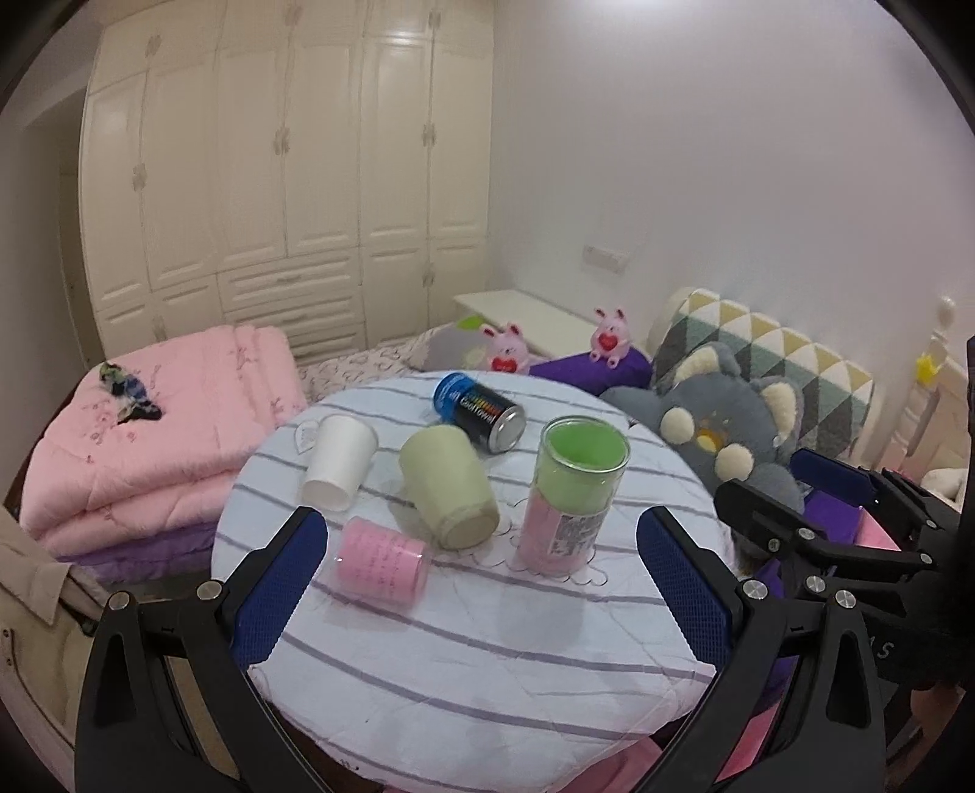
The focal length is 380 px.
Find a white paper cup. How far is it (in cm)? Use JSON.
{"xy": [339, 461], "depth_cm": 35.2}
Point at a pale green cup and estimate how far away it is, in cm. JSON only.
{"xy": [448, 495], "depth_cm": 31.3}
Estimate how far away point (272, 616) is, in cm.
7.1
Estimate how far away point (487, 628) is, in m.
0.257
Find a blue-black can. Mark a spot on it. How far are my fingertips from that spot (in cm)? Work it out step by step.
Where the fingertips would meet: at (478, 499), depth ≈ 13.1 cm
Blue-black can: at (482, 412), depth ≈ 43.5 cm
Forward = object depth - fingertip depth = 43.5 - 13.1 = 30.4 cm
Right of the fingertips ≈ 0.4 cm
Down from the fingertips ≈ -2.2 cm
Total distance = √(forward² + right² + down²) = √(30.4² + 0.4² + (-2.2)²) = 30.5 cm
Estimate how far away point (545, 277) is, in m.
1.804
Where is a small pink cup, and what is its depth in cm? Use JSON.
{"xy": [381, 559], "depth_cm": 25.6}
